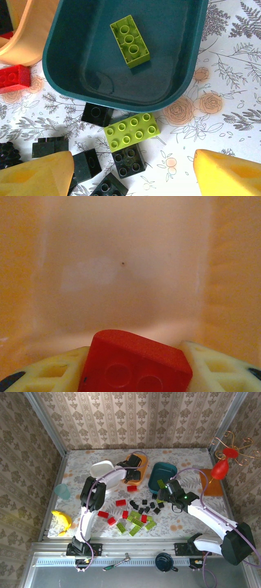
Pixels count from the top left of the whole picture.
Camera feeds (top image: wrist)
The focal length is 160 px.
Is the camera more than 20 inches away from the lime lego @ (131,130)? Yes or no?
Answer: No
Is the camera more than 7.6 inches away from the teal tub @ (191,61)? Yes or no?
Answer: No
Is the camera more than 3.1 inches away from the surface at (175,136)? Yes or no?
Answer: Yes
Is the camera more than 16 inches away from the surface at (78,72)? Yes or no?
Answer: No
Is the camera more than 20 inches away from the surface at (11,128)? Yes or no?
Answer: No
